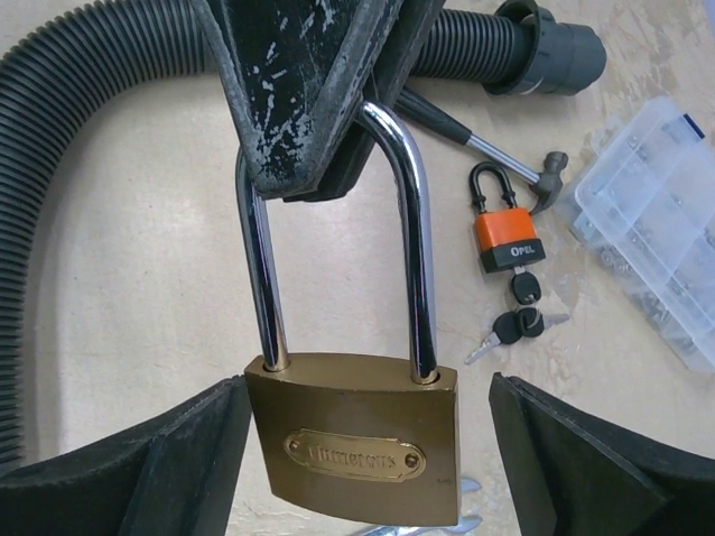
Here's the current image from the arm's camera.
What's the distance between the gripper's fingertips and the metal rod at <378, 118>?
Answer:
approximately 8.3 centimeters
